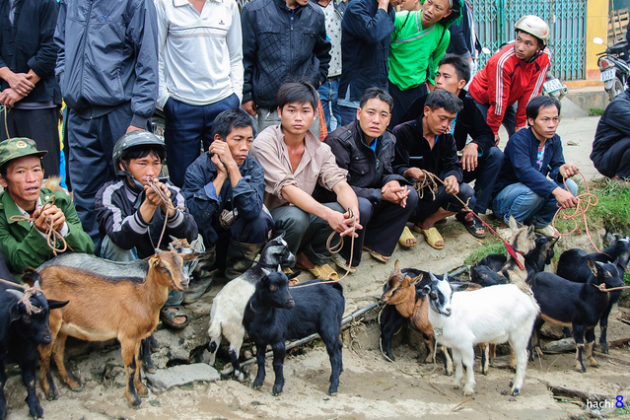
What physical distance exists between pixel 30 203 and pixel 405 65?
4253mm

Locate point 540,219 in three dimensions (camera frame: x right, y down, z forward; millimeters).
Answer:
(2518, 104, 6344)

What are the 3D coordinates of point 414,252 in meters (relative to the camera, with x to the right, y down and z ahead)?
(1.03, 0.44, 5.91)

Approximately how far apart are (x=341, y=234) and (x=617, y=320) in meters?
3.16

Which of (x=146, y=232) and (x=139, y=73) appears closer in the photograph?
(x=146, y=232)

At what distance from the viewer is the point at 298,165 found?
4.95 m

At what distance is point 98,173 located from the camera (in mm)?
4710

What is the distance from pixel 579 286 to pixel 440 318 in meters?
1.39

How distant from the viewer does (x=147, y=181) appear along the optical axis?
150 inches

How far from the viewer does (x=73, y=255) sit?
377cm

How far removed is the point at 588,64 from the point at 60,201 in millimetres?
13119

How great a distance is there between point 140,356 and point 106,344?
0.39 metres

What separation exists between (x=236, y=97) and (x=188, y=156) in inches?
27.1

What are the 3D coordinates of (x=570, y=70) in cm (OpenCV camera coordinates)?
(608, -332, 1354)

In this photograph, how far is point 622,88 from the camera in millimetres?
10890

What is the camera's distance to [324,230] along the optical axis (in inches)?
196

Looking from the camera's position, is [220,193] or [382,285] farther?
[382,285]

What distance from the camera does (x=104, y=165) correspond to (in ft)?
15.5

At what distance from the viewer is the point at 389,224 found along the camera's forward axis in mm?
5426

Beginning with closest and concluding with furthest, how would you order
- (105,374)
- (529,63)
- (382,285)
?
(105,374) < (382,285) < (529,63)

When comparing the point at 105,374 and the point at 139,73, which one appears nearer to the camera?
the point at 105,374

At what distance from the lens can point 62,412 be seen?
3.32 metres

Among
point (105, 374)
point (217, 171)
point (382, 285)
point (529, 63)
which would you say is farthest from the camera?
point (529, 63)
